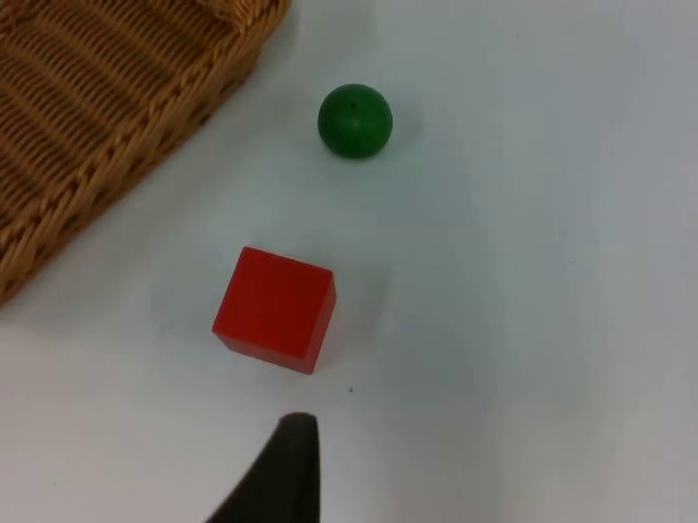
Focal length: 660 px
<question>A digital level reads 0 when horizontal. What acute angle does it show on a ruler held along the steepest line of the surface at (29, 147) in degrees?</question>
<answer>Roughly 1 deg</answer>
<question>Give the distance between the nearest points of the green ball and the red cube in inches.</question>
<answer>Roughly 3.3 inches</answer>
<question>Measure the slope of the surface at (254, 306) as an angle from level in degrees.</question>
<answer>Roughly 1 deg</answer>
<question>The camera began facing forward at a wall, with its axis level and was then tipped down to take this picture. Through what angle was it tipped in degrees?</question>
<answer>Roughly 70 deg</answer>
